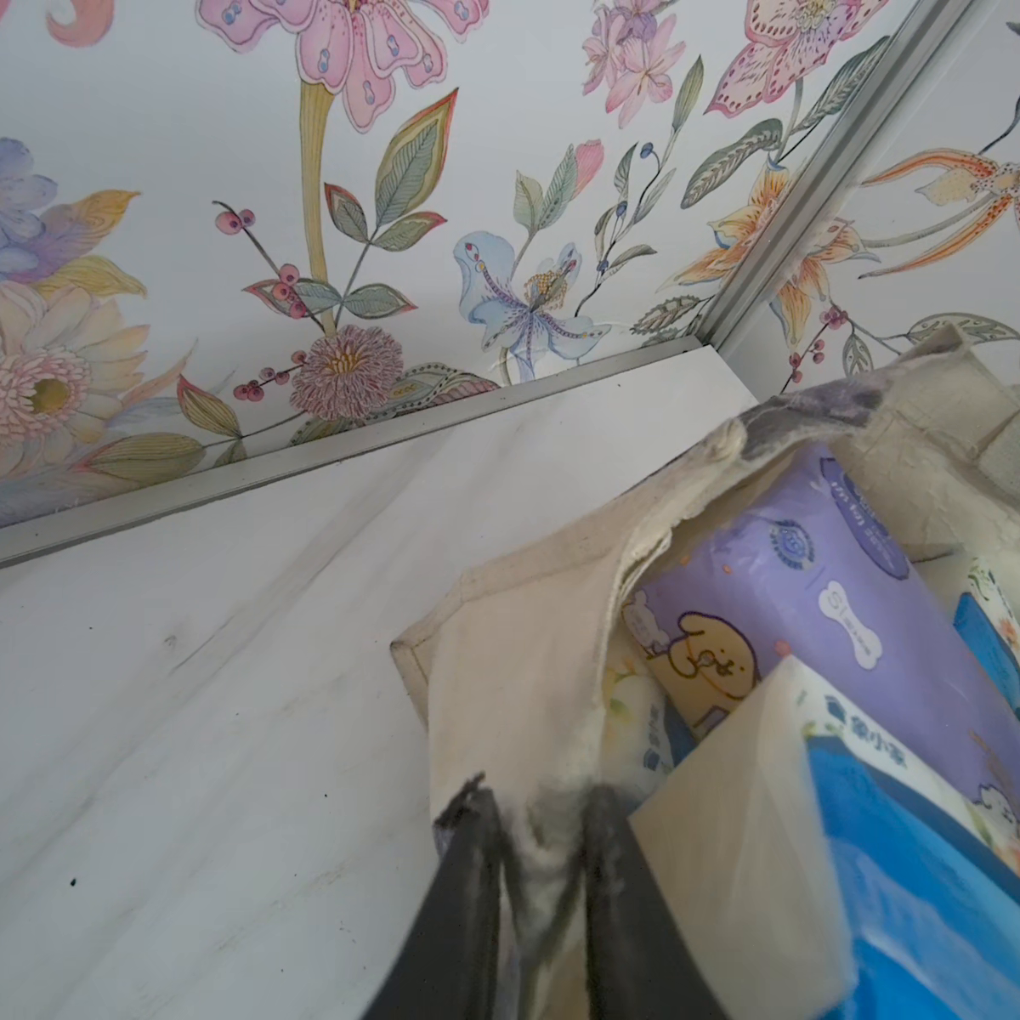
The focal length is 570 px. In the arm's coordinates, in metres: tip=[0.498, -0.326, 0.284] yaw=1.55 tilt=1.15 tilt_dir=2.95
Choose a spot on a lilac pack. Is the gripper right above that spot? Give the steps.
Lilac pack: pixel (799, 582)
Going straight down, the gripper lands at: (545, 821)
Offset right in the picture ≈ 0.068 m
Offset up in the picture ≈ 0.053 m
Picture right, in the arm's axes = (cos(yaw), sin(yaw)) = (cos(1.55), sin(1.55)) = (0.021, 1.000)
Picture up, in the arm's axes = (-sin(yaw), cos(yaw)) = (-1.000, 0.021)
Move = offset right · picture right + offset up · picture up = 0.068 · (0.021, 1.000) + 0.053 · (-1.000, 0.021) = (-0.052, 0.069) m
New position = tip + move = (0.498, -0.326) + (-0.052, 0.069) = (0.446, -0.257) m
Distance to move = √((-0.052)² + 0.069²) = 0.086 m
Lined up (within 0.02 m)? 0.086 ≥ 0.02, so no
